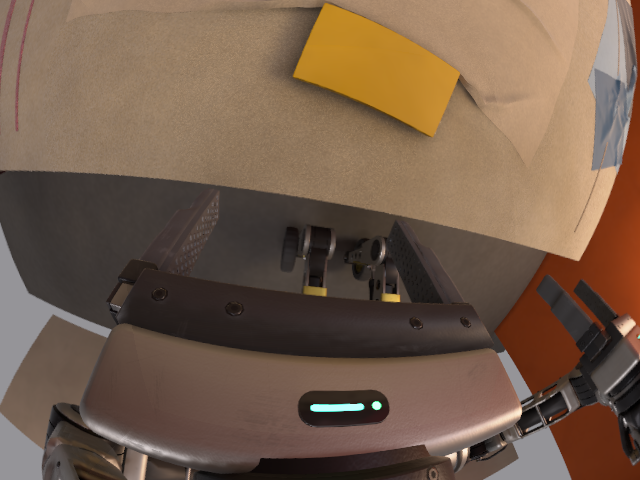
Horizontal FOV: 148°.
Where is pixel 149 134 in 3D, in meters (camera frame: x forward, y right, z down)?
(0.301, -0.268, -0.166)

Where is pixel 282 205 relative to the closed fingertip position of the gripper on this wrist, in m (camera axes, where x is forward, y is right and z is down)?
(0.976, -0.166, -0.145)

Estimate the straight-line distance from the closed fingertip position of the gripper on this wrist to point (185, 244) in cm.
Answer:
7.8

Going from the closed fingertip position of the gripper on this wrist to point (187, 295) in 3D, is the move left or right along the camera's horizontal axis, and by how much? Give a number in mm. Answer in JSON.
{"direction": "left", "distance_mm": 27}

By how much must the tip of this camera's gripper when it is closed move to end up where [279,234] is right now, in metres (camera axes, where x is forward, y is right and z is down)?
(1.051, -0.191, -0.013)

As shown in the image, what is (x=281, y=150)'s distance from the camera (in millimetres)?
342

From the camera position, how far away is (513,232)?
454mm

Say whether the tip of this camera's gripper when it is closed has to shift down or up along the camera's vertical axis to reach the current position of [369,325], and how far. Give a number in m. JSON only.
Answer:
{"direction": "down", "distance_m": 0.036}

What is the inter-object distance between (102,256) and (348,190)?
1664 mm

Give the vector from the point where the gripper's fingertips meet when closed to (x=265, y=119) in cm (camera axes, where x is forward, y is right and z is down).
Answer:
(16.5, -7.0, -15.6)

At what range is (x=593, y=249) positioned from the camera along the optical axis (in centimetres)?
101.7

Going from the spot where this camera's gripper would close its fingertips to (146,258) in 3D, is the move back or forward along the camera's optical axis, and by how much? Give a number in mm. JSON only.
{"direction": "back", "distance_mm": 74}

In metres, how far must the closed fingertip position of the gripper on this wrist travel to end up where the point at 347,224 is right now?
1.06

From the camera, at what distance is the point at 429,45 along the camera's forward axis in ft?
0.87

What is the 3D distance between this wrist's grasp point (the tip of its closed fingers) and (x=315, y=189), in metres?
0.23

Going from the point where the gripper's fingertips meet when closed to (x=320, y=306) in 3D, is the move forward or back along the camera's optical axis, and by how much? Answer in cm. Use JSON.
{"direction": "back", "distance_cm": 8.7}

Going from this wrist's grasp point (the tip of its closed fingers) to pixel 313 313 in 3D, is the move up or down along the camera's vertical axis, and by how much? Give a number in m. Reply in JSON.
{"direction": "down", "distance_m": 0.033}

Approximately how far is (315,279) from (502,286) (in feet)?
5.69

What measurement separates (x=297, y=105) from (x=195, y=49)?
0.588 feet

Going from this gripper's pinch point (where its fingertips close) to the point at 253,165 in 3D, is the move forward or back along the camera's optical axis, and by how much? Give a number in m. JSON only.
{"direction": "forward", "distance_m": 0.197}
